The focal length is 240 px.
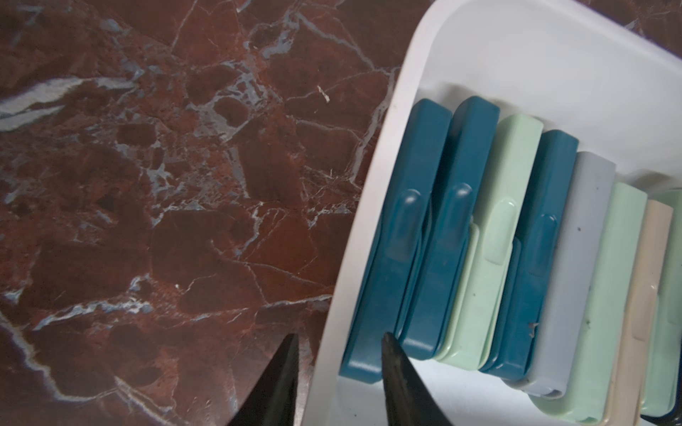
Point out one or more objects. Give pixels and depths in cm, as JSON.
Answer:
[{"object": "end teal plier", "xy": [399, 258], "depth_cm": 11.8}]

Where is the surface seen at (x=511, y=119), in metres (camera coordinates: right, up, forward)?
(0.099, 0.049, 0.137)

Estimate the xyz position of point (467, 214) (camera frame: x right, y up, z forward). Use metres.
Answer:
(0.069, -0.002, 0.129)

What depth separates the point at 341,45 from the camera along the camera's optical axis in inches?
6.37

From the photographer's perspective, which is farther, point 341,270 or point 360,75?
point 360,75

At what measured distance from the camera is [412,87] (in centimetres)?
8.9

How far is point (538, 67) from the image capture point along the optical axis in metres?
0.125

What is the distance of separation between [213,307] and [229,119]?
10.6cm

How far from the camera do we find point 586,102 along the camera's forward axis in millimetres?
139

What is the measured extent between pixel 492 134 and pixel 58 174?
24.0cm

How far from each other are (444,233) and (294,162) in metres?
0.097

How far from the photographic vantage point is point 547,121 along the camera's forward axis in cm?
15.7

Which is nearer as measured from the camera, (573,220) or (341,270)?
(341,270)

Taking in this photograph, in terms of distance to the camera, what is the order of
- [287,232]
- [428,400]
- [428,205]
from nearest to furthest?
[428,400] → [428,205] → [287,232]

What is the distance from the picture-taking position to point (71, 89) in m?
0.133

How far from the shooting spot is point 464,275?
0.129m

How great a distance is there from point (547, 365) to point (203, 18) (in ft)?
0.922

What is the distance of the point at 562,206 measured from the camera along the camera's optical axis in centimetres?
13.9
